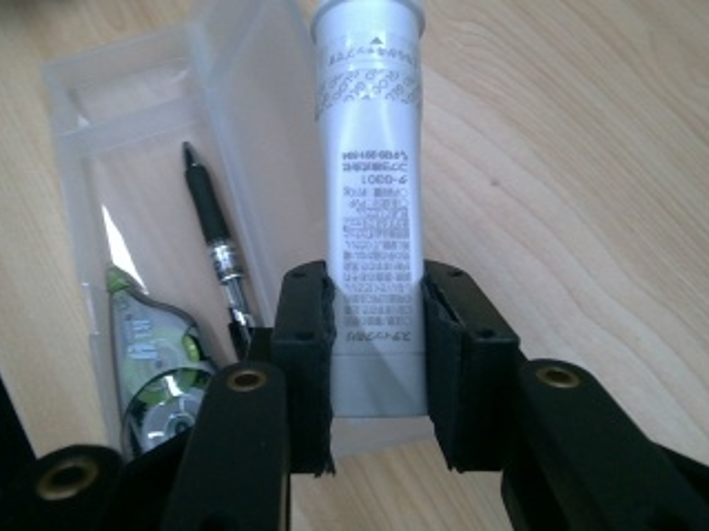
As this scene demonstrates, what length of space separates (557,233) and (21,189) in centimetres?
25.5

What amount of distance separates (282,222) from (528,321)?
0.118m

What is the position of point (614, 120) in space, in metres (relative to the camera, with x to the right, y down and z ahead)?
(0.127, -0.071, 0.240)

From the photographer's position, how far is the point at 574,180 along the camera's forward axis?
231 mm

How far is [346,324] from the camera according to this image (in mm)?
87

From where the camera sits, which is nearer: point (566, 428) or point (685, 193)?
point (566, 428)

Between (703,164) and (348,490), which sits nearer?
(348,490)

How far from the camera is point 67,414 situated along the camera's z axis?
0.196 metres

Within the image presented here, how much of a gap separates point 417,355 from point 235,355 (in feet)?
0.443

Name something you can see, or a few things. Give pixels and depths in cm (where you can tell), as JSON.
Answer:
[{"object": "green correction-tape dispenser", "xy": [151, 366], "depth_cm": 19.0}, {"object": "black pen", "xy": [216, 248], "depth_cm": 20.8}, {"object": "silver-grey printed tube", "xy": [368, 167], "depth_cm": 9.1}, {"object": "clear plastic case", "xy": [138, 200]}]

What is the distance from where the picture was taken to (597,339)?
8.28 inches

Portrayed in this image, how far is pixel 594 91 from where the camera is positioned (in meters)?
0.245

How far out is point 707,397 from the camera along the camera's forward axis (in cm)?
20.5

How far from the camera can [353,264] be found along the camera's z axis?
0.089 meters

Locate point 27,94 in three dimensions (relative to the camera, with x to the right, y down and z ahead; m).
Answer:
(-0.169, -0.089, 0.239)

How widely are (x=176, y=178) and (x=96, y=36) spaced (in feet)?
0.325

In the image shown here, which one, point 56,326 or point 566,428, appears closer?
point 566,428

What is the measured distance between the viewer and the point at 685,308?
215 millimetres
